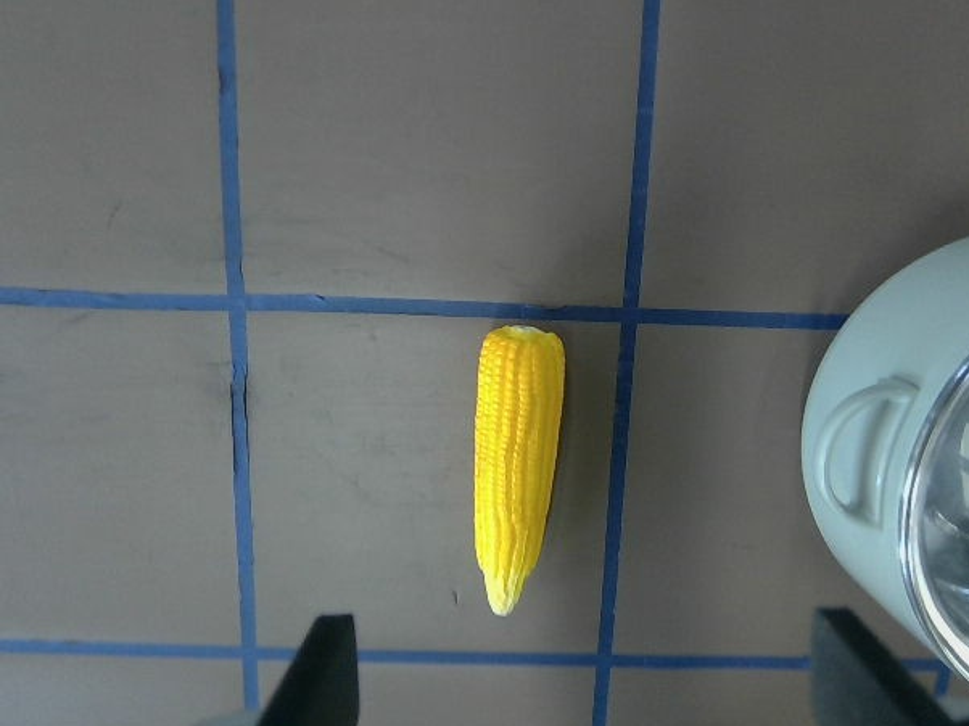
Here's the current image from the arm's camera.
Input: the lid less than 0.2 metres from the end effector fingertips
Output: No
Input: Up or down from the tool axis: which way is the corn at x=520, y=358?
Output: Up
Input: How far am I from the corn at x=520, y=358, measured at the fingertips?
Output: About 0.267 metres
